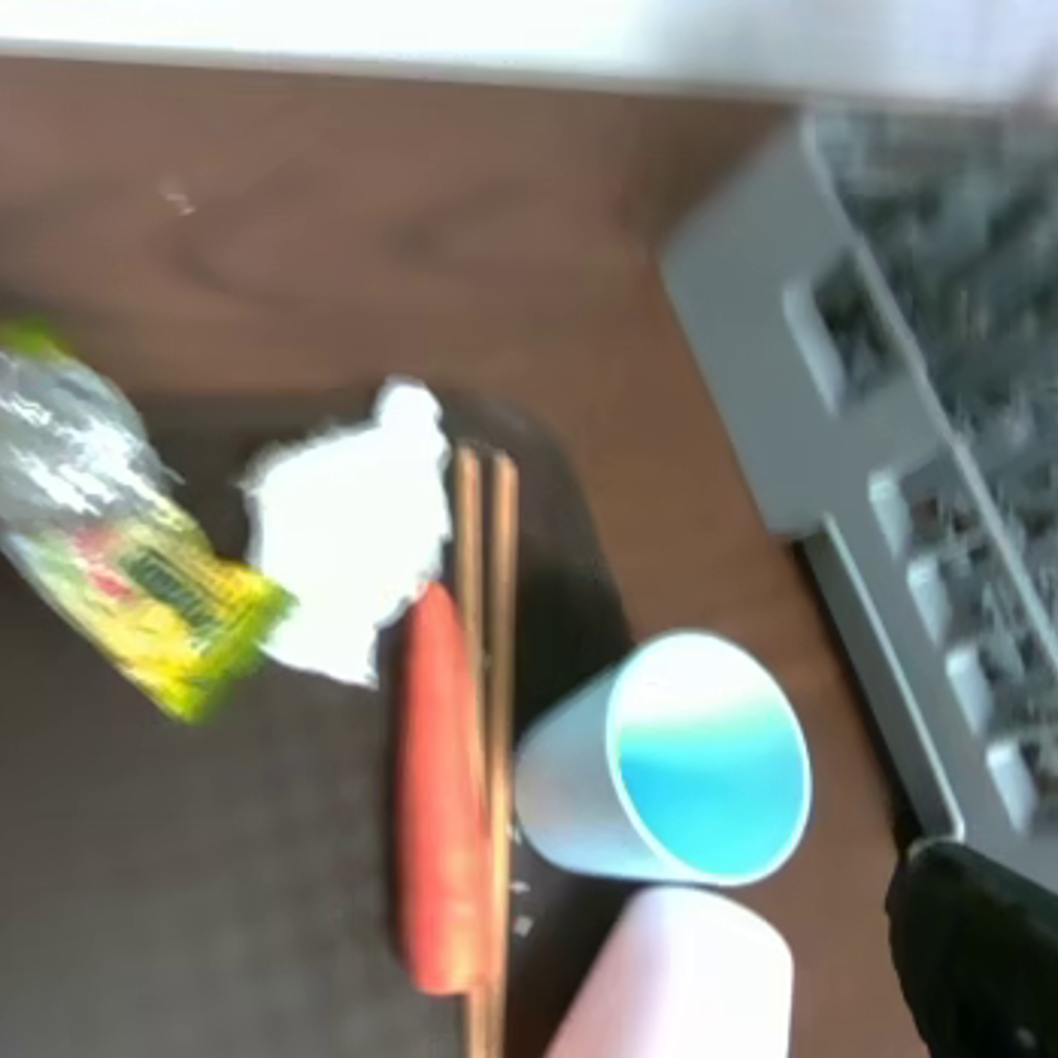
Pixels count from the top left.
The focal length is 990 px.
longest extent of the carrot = 13.6 cm
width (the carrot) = 2.6 cm
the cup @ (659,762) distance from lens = 34.9 cm
